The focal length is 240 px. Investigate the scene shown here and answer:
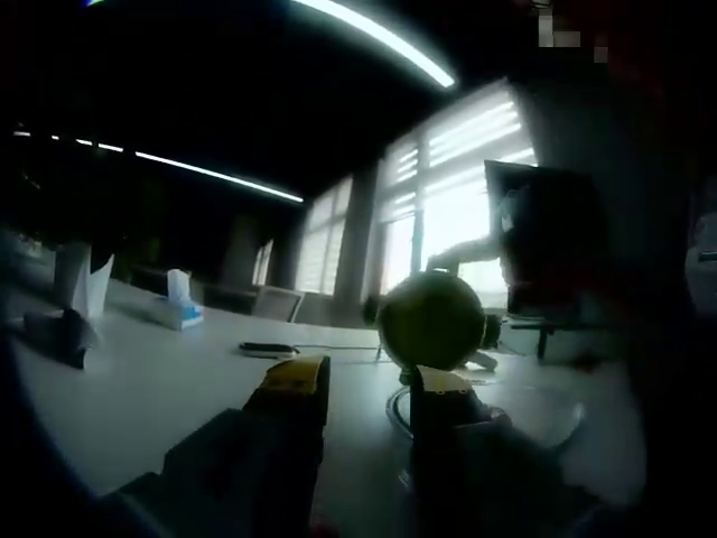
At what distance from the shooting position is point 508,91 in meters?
1.34

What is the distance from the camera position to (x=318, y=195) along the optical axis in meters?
4.34

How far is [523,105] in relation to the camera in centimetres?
121.7

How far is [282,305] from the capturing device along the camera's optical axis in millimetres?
1712

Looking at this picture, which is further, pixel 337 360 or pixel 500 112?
pixel 500 112

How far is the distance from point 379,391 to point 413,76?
2599mm

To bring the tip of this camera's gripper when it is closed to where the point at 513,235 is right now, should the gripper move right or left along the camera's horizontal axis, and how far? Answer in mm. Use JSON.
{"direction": "right", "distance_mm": 227}

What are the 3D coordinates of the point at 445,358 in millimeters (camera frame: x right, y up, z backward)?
(101, -126, -267)

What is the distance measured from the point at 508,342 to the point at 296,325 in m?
1.04

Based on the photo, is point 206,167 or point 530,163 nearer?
point 530,163

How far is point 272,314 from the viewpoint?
1.65 metres

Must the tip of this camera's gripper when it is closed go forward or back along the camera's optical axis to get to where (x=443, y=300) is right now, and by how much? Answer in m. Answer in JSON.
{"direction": "forward", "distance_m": 0.167}

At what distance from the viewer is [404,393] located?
1.085ft

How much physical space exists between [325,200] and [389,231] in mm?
2020

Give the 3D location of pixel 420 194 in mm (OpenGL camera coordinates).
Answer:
(515, 580, -2091)

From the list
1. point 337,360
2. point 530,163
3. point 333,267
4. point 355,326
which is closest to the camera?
point 337,360

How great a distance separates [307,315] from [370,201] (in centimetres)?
188.9

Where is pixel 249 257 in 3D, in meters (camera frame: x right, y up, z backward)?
(-2.444, 0.009, -4.629)

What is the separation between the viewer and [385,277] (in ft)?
7.60

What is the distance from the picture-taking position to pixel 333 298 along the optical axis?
286.0 centimetres

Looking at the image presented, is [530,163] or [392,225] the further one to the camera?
[392,225]

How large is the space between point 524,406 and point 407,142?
2.64 meters

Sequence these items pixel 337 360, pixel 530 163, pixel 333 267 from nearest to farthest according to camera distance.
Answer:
1. pixel 337 360
2. pixel 530 163
3. pixel 333 267

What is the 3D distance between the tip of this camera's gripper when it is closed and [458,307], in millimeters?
204

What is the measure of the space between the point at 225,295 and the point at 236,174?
2068 mm

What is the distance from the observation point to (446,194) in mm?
1837

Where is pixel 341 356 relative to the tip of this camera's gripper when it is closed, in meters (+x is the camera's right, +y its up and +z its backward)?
(-0.055, -0.194, -0.423)
